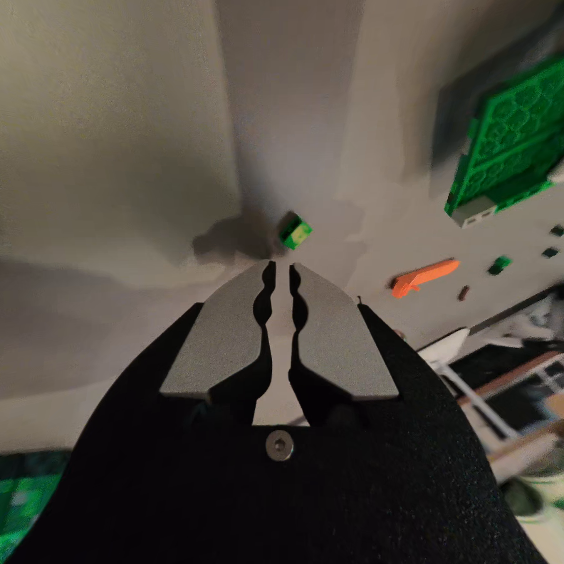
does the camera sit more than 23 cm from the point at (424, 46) no
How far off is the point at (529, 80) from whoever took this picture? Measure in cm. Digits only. 8.1
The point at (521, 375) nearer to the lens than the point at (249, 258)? no
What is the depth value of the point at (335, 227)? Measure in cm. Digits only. 14.8
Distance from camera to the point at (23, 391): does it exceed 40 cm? no
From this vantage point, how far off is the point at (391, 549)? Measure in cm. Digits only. 3.7
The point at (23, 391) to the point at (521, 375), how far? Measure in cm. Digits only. 195.8
